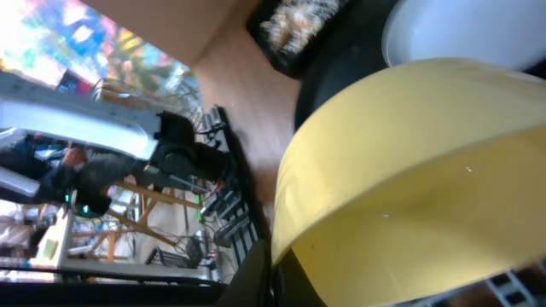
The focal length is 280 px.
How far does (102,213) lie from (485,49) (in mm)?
1854

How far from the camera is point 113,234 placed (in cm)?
272.0

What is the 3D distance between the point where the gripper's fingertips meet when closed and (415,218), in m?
0.107

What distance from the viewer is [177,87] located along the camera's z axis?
274.7 cm

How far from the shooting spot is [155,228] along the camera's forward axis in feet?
7.803

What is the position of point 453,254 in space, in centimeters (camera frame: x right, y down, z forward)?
(9.8, 5.5, 14.8)

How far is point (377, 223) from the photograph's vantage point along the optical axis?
163 millimetres

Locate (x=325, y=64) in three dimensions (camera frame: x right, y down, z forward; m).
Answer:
(0.090, -0.145, 0.455)

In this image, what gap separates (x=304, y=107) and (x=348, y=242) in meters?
0.316

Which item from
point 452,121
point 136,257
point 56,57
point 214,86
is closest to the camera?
point 452,121

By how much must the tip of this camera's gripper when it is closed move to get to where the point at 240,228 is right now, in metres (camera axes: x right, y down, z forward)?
(-0.049, 0.086, 0.351)

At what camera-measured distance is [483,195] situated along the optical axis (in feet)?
0.473

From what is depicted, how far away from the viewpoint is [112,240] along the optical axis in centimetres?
270.4

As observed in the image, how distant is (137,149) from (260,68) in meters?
0.318

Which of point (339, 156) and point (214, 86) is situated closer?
point (339, 156)

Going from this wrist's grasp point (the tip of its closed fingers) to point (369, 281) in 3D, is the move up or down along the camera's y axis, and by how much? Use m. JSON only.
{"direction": "down", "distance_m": 0.035}

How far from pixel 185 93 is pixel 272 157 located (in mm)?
2563

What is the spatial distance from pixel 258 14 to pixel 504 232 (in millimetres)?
646

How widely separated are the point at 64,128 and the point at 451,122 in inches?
17.39

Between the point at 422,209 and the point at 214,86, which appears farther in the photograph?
the point at 214,86

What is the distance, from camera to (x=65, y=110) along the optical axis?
0.356 meters

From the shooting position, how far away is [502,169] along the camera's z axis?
13.5 centimetres

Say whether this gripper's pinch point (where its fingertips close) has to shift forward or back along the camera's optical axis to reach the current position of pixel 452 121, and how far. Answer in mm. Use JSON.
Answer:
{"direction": "back", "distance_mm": 25}

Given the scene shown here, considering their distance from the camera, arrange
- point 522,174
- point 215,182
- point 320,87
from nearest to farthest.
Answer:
point 522,174 < point 320,87 < point 215,182

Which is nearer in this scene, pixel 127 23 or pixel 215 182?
pixel 215 182

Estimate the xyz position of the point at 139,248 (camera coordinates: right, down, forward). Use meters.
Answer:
(-1.234, 0.903, 2.594)

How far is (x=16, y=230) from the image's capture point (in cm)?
225.6
